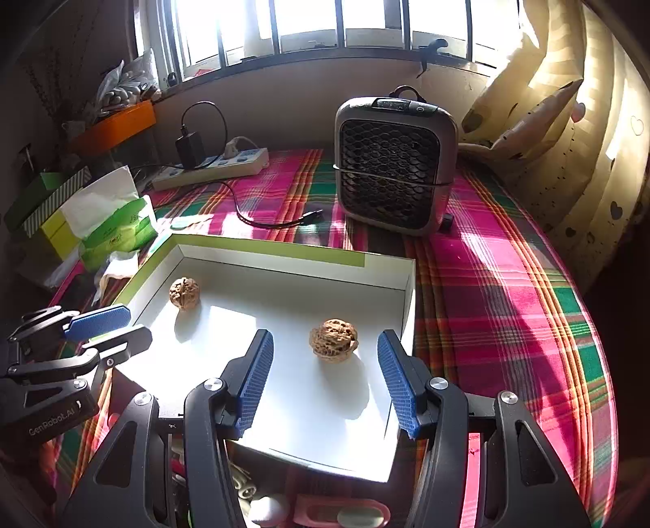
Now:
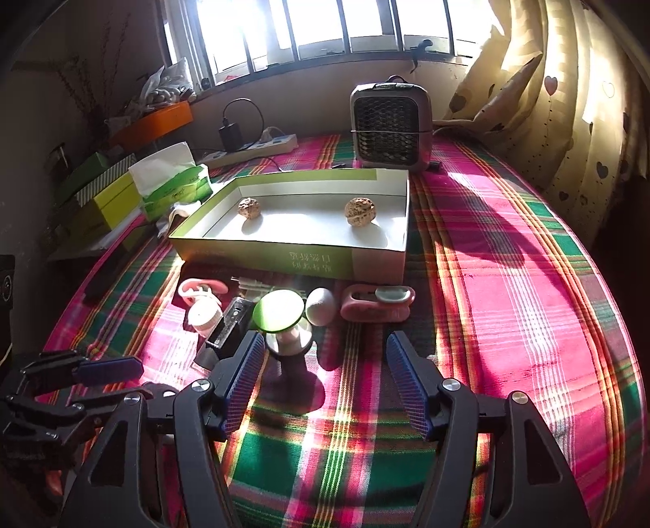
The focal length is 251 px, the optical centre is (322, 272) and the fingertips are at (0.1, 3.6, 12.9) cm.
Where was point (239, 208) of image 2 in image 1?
[170, 294]
